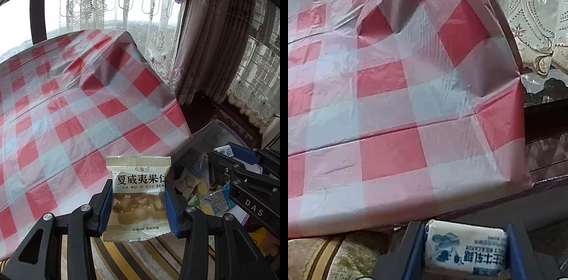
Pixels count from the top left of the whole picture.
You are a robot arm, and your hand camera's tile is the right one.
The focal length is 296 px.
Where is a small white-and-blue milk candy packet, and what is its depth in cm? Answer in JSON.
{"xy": [465, 254], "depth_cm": 11.4}
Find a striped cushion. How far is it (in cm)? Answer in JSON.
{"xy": [309, 268], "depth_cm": 17.0}
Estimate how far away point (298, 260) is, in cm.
17.1
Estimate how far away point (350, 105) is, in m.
0.29
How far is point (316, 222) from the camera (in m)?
0.21
